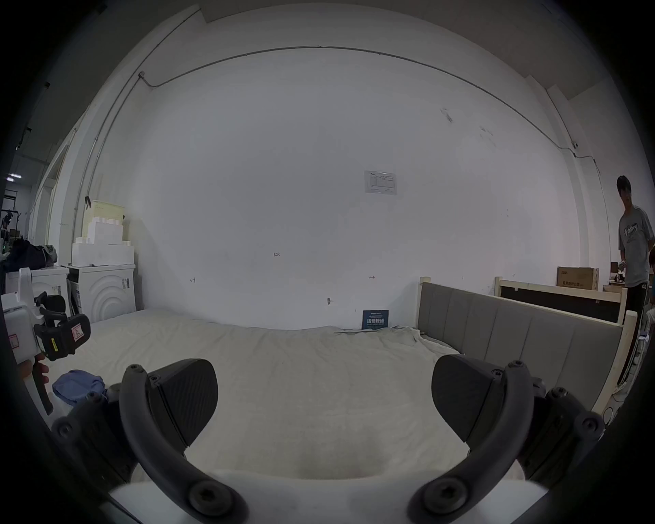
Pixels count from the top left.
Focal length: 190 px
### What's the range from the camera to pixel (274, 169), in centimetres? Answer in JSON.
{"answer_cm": 117.3}

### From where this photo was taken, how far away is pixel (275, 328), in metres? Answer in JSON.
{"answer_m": 1.182}

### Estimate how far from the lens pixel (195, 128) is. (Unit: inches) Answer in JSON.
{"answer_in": 44.3}

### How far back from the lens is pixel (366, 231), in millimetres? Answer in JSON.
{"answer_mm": 1208}

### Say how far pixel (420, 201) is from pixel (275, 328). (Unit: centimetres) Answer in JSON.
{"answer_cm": 131.1}

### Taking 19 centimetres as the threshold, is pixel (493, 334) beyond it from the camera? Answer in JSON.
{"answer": true}

